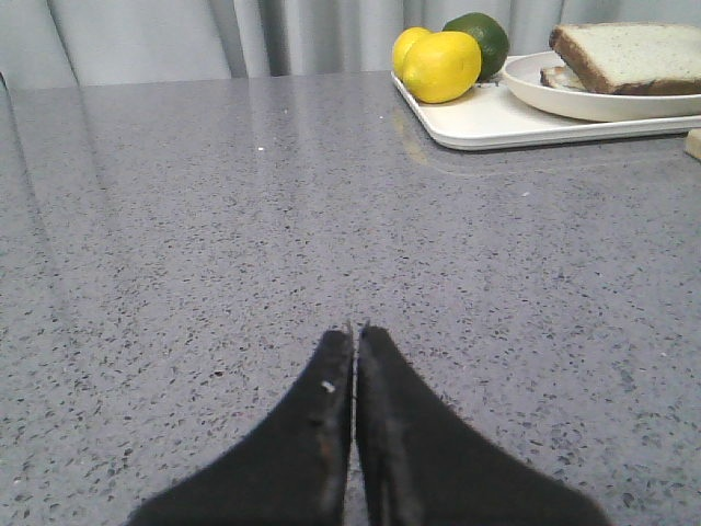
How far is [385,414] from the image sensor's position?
8.3cm

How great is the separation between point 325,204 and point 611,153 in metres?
0.211

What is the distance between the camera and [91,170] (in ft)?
1.346

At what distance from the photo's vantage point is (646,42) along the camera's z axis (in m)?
0.455

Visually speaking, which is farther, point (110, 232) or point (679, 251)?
point (110, 232)

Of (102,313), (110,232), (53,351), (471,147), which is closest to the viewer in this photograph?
(53,351)

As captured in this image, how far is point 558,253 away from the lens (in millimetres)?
263

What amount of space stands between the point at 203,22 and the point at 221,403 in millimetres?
558

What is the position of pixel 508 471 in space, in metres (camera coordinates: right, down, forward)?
(0.019, 0.029, 0.067)

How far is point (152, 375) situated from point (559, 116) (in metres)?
0.394

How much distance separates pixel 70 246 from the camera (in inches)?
12.01

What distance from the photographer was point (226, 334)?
0.743ft

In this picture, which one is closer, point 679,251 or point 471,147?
point 679,251

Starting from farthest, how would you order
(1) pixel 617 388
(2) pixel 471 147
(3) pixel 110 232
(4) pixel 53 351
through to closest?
(2) pixel 471 147
(3) pixel 110 232
(4) pixel 53 351
(1) pixel 617 388

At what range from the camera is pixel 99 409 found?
0.636 ft

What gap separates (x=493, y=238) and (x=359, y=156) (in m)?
0.156

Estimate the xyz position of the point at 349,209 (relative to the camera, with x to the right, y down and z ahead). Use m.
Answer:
(-0.001, -0.017, 0.325)

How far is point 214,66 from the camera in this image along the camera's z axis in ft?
2.170

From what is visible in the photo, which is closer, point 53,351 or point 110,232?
point 53,351

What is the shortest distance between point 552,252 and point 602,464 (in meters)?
0.120

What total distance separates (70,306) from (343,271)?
0.420ft

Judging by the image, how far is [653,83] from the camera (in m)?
0.412

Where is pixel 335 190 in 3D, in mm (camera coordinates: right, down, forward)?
(-10, -32, 353)
